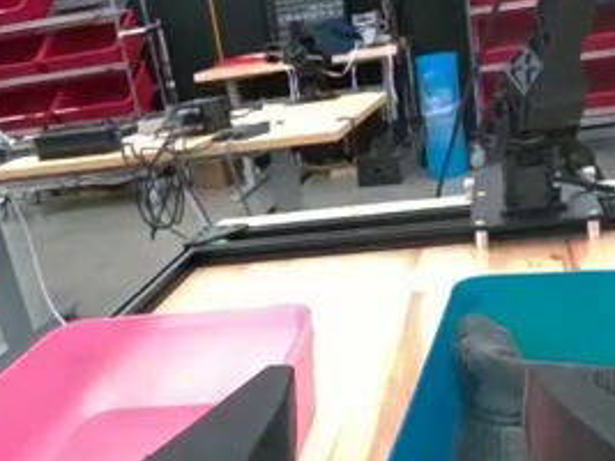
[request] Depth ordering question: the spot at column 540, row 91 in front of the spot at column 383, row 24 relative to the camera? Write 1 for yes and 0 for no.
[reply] 1
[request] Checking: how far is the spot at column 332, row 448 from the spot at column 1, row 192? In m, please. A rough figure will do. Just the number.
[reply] 3.0
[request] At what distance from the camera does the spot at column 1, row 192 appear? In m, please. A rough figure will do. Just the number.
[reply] 3.2
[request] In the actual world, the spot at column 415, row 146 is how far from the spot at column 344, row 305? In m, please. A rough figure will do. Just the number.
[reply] 3.2
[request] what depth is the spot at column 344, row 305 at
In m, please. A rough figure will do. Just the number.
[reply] 0.7
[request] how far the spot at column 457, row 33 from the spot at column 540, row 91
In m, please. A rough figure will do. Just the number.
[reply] 3.6
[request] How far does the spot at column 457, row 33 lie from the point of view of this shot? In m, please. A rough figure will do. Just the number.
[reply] 4.1
